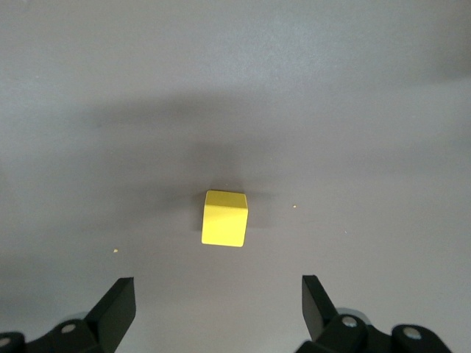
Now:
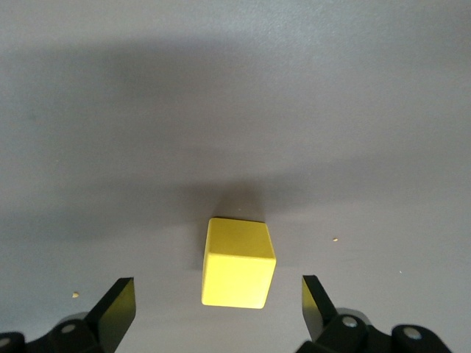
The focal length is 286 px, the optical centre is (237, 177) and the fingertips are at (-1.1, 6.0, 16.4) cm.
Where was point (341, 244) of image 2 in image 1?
[299, 210]
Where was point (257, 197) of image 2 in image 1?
[239, 175]
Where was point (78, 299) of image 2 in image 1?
[117, 254]
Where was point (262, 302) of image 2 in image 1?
[240, 241]
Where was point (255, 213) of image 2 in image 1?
[237, 187]
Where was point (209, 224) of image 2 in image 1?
[206, 193]
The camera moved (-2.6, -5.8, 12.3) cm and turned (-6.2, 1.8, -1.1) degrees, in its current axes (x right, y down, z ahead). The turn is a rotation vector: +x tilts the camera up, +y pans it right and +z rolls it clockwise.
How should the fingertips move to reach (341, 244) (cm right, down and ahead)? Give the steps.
In image 1: (299, 210)
Lens distortion: small
With the camera's turn undone = (299, 210) rotated by (6.2, -1.8, 1.1) degrees = (289, 180)
Parallax in y = 180 - 244 = -64 px
Pixels from centre = 180 - 177 = 3 px
Depth = (focal length * move down - pixels from centre * move ahead) / parallax = (286 * (-5.8) - 3 * 12.3) / (-64) = (-1658.8 - 36.9) / (-64) = -1695.7 / (-64) = 26.5 cm
Right of the camera = (x - centre x) * depth / focal length = (341 - 237) * 26.5 / 286 = 9.6 cm
Down from the camera = (y - centre y) * depth / focal length = (244 - 177) * 26.5 / 286 = 6.2 cm
Offset = (right, down, depth) - fingertips = (9.6, 6.2, 26.5) - (-1.1, 6.0, 16.4) = (10.7, 0.2, 10.1) cm
Between the fingers? no
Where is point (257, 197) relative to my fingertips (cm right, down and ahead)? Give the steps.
In image 1: (239, 175)
Lens distortion: small
With the camera's turn undone = (239, 175) rotated by (6.2, -1.8, 1.1) degrees = (230, 144)
Parallax in y = 144 - 197 = -53 px
Pixels from centre = 144 - 177 = -33 px
Depth = (focal length * move down - pixels from centre * move ahead) / parallax = (286 * (-5.8) - (-33) * 12.3) / (-53) = (-1658.8 - (-405.9)) / (-53) = -1252.9 / (-53) = 23.6 cm
Right of the camera = (x - centre x) * depth / focal length = (257 - 237) * 23.6 / 286 = 1.7 cm
Down from the camera = (y - centre y) * depth / focal length = (197 - 177) * 23.6 / 286 = 1.7 cm
Offset = (right, down, depth) - fingertips = (1.7, 1.7, 23.6) - (-1.1, 6.0, 16.4) = (2.8, -4.3, 7.2) cm
Between the fingers? no
